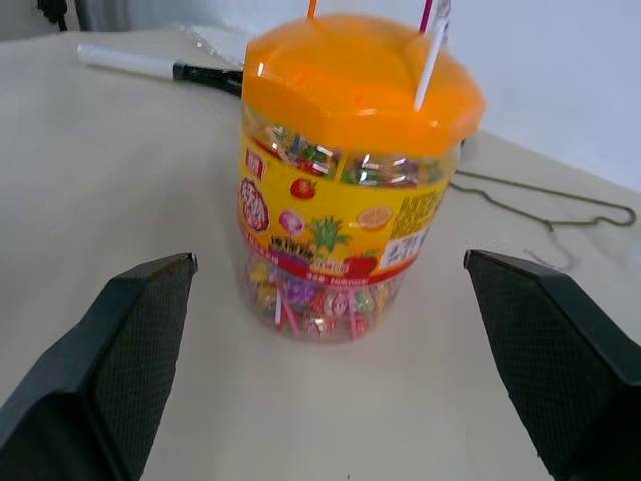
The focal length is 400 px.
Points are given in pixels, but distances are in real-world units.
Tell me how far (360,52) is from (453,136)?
0.06m

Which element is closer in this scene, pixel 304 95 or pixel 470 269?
pixel 470 269

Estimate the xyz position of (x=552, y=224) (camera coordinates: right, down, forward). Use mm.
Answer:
(288, -14, 475)

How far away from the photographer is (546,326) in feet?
0.23

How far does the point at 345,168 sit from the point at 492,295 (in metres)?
0.12

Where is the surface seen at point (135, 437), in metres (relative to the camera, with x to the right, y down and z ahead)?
(-0.030, 0.034, 0.066)

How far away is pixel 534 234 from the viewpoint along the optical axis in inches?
17.87

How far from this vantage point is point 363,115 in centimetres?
18.0

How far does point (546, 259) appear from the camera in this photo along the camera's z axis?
0.42 m

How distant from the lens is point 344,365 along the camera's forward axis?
295 millimetres

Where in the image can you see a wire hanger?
[547, 223]

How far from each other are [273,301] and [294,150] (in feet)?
0.42

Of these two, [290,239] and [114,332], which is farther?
[290,239]

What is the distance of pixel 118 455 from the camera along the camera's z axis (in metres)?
0.06

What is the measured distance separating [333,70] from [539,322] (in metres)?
0.15

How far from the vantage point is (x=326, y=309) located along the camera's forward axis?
27.3cm

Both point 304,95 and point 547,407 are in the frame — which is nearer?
point 547,407

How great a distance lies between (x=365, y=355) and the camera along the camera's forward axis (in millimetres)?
304
